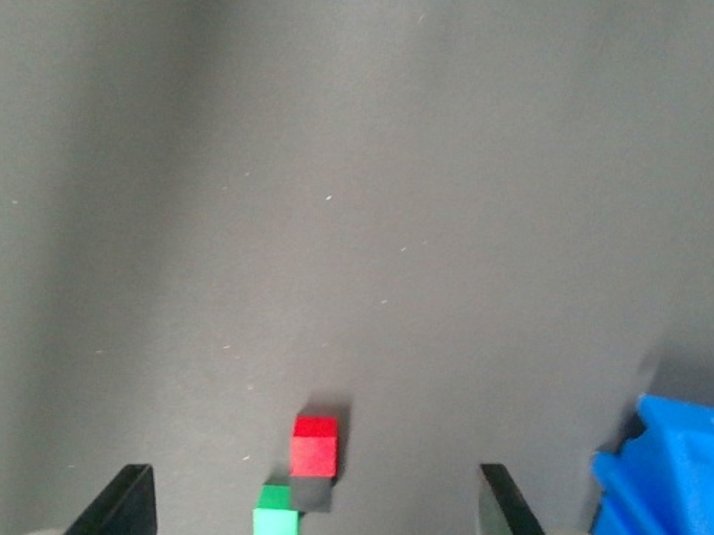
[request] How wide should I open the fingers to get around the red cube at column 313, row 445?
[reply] Around 36 millimeters
